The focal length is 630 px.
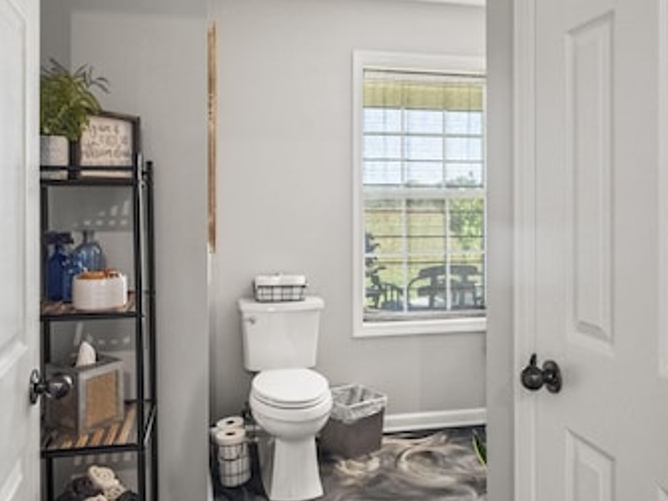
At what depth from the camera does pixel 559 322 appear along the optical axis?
1301 millimetres

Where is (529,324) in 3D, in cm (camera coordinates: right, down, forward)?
(43, 16, 140)

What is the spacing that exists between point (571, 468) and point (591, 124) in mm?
672

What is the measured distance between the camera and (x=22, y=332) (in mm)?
1202

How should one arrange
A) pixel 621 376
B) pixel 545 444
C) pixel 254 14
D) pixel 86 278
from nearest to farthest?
pixel 621 376 < pixel 545 444 < pixel 86 278 < pixel 254 14

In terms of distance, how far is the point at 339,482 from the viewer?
305 cm

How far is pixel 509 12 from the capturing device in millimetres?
1430

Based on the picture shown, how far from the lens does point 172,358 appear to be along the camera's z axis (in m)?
2.06

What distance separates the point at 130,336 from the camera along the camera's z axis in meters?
2.03

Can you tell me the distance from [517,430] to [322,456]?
2012 millimetres

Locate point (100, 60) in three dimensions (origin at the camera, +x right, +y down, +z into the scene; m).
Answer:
(-0.74, -0.60, 1.95)

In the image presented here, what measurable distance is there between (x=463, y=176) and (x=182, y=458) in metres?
2.49

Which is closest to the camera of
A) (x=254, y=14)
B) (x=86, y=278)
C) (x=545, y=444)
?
(x=545, y=444)

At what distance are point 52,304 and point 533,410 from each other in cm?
129

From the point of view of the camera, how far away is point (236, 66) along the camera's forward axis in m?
3.38

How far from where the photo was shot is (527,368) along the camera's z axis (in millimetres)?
1363

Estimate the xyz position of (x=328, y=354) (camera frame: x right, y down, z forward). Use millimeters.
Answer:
(-34, 575, 3615)

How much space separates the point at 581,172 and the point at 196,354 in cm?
135

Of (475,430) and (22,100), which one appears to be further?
(475,430)

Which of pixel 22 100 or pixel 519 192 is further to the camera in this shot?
pixel 519 192

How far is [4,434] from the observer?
1.08 metres

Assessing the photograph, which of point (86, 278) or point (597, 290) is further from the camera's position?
point (86, 278)

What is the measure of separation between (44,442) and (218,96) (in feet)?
6.94
